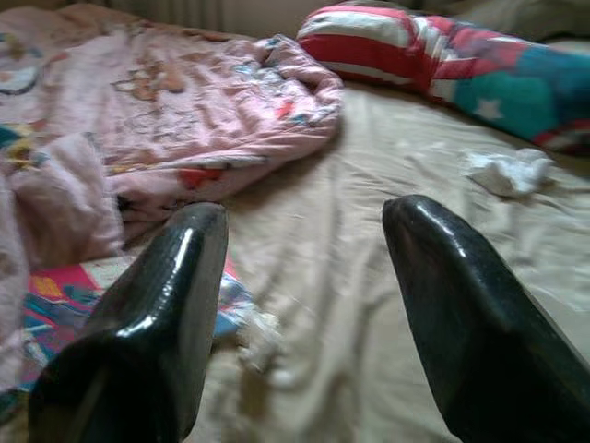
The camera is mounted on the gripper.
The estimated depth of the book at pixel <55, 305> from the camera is 376 millimeters.
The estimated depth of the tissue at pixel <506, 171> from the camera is 718 millimeters.
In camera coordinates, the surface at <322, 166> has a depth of 705 millimeters.
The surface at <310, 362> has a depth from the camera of 375 millimeters.
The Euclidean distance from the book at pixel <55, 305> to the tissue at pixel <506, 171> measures 757 millimeters.
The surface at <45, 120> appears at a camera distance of 688 millimeters.
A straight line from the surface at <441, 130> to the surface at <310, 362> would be 724 millimeters long.
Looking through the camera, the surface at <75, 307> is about 379 millimeters away.
